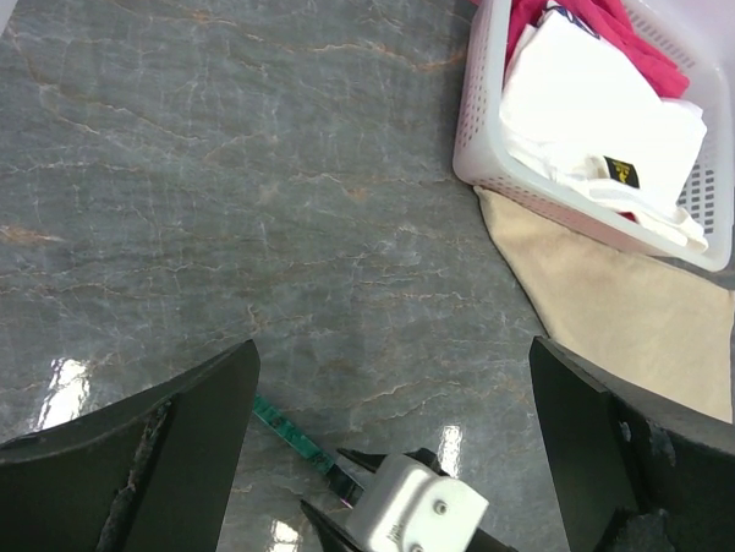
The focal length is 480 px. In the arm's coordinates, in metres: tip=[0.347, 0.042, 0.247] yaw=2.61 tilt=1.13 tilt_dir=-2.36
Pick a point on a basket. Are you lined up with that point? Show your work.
Basket: pixel (484, 164)
Where the gripper would land if lowered straight down: (244, 371)
Offset right in the image: about 0.173 m
Offset up in the image: about 0.169 m
Image right, in the arm's axes = (cos(yaw), sin(yaw)) = (cos(2.61), sin(2.61)) = (-0.862, 0.507)
Image up, in the arm's axes = (-sin(yaw), cos(yaw)) = (-0.507, -0.862)
Move = offset right * image right + offset up * image up = 0.173 * (-0.862, 0.507) + 0.169 * (-0.507, -0.862) = (-0.235, -0.058) m
New position = tip + move = (0.347, 0.042) + (-0.235, -0.058) = (0.112, -0.016) m
Length of the move = sqrt((-0.235)^2 + (-0.058)^2) = 0.242 m
Lined up (within 0.02 m)? 0.242 >= 0.02, so no
